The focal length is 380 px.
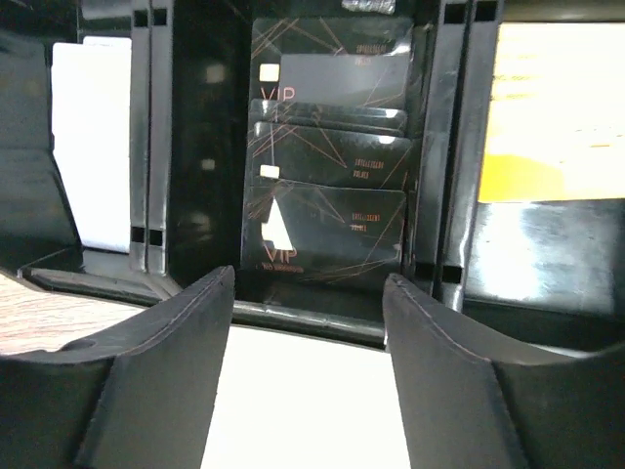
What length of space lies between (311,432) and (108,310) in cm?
16.4

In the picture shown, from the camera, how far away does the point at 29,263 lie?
228 mm

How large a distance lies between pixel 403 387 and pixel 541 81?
0.147 m

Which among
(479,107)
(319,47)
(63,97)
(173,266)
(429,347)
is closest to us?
(429,347)

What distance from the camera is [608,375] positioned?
42 mm

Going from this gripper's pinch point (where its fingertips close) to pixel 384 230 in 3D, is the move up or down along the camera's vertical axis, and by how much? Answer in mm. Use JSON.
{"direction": "up", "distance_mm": 20}

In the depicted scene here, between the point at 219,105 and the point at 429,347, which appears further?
the point at 219,105

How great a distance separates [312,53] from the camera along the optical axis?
0.665ft

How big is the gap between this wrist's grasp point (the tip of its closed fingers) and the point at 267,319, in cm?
5.7

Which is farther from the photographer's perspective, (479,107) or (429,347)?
(479,107)

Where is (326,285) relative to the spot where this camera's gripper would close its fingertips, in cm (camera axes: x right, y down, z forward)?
(1.0, 1.2, 7.1)

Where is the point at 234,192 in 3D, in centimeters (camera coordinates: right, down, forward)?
(-4.5, -2.3, 21.7)

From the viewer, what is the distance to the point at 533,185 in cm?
17.5

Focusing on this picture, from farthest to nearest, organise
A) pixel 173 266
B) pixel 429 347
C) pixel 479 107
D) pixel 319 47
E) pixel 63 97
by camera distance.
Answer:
pixel 63 97 → pixel 319 47 → pixel 173 266 → pixel 479 107 → pixel 429 347

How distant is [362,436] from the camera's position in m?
0.238

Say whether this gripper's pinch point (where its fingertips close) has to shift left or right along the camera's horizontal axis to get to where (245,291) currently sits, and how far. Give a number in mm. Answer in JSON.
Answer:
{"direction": "left", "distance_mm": 34}

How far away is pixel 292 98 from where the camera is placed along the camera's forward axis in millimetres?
209

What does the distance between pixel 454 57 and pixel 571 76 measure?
0.077 meters

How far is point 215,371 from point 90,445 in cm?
6.6

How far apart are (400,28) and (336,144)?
0.065 metres

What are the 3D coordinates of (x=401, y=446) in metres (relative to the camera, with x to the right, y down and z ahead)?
(0.054, 0.130, 0.233)

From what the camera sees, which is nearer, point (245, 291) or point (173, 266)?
point (173, 266)

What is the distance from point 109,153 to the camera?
8.99 inches

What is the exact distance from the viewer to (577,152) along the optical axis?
0.169 metres

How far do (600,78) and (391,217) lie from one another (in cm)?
11.0

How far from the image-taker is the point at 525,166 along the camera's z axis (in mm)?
175

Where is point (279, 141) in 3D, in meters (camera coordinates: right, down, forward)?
(-0.019, -0.052, 0.213)
